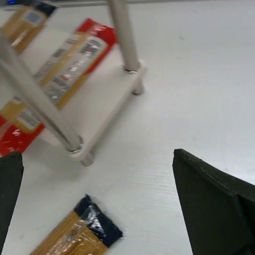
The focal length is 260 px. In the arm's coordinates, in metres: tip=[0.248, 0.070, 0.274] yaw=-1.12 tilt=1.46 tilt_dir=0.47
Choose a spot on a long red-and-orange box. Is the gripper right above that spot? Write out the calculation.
Long red-and-orange box: pixel (59, 74)
Going straight down, the gripper lands at: (143, 235)
Gap right in the picture ≈ -0.101 m
Gap up in the picture ≈ 0.225 m
Picture right, in the arm's axes = (cos(yaw), sin(yaw)) = (cos(-1.12), sin(-1.12)) = (0.436, -0.900)
Picture up, in the arm's axes = (-sin(yaw), cos(yaw)) = (0.900, 0.436)
Move = gap right · picture right + gap up · picture up = -0.101 · (0.436, -0.900) + 0.225 · (0.900, 0.436) = (0.158, 0.189) m
New position = tip + move = (0.248, 0.070) + (0.158, 0.189) = (0.406, 0.259) m
Distance to move = √(0.158² + 0.189²) = 0.246 m
Lined up (within 0.02 m)? 0.246 ≥ 0.02, so no
